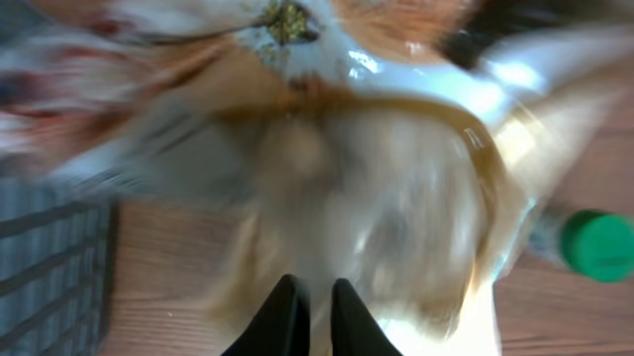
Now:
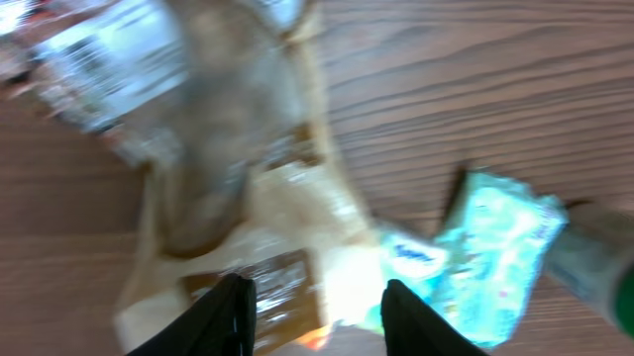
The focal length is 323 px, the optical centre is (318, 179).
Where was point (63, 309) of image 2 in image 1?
[221, 209]
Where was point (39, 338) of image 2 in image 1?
[200, 226]
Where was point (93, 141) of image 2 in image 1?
[273, 114]
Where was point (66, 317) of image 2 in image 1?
[220, 215]
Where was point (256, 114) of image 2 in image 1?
[361, 113]
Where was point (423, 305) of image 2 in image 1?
on the gripper
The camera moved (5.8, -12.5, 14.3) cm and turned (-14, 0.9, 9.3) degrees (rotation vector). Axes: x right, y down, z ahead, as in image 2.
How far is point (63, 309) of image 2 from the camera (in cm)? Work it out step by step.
In image 1: (221, 209)
Lens distortion: small
Without the rotation = (221, 209) rotated by (14, -0.9, -9.3) degrees = (215, 146)
Shift in y = 146 - 309 = -163 px
Pixels from centre = 146 - 179 = -33 px
Depth = (focal length * move down - pixels from centre * move ahead) / shift = (323 * (-12.5) - (-33) * 14.3) / (-163) = (-4037.5 - (-471.9)) / (-163) = -3565.6 / (-163) = 21.9 cm
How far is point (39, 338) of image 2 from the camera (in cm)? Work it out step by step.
In image 1: (200, 226)
Lens distortion: small
Without the rotation = (200, 226) rotated by (14, -0.9, -9.3) degrees = (198, 166)
Shift in y = 166 - 338 = -172 px
Pixels from centre = 166 - 179 = -13 px
Depth = (focal length * move down - pixels from centre * move ahead) / shift = (323 * (-12.5) - (-13) * 14.3) / (-172) = (-4037.5 - (-185.9)) / (-172) = -3851.6 / (-172) = 22.4 cm
